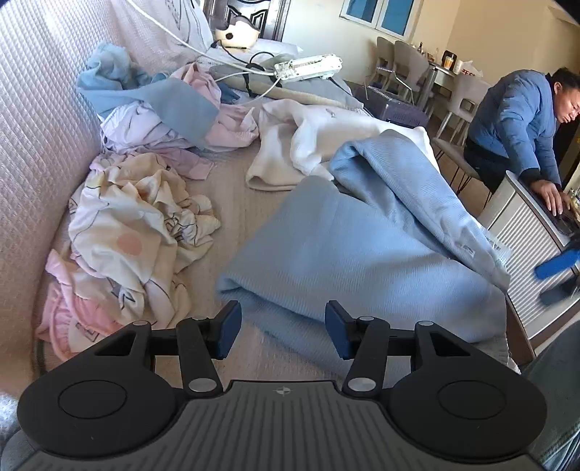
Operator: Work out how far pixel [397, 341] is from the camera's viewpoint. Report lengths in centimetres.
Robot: about 8.6 cm
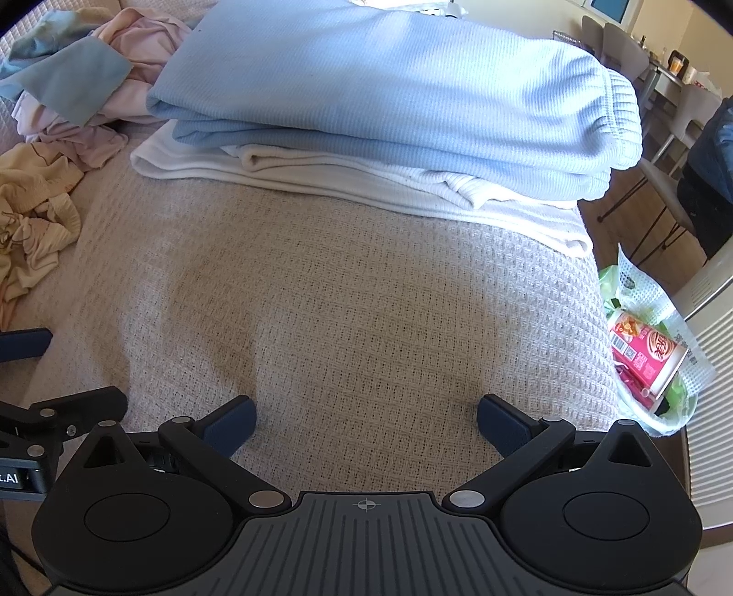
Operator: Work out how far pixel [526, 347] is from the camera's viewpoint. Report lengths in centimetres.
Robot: about 16.3 cm
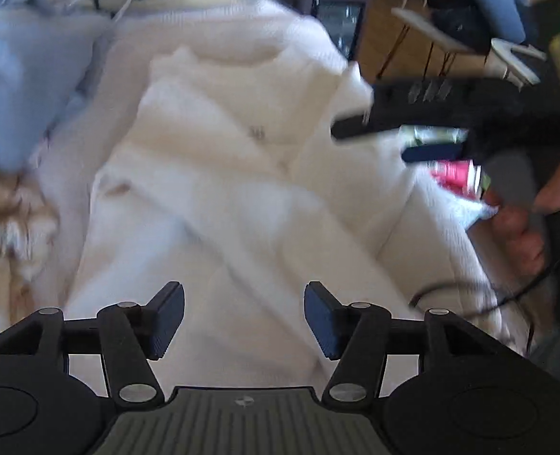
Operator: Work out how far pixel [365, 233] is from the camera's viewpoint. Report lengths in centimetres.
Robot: about 29.1 cm
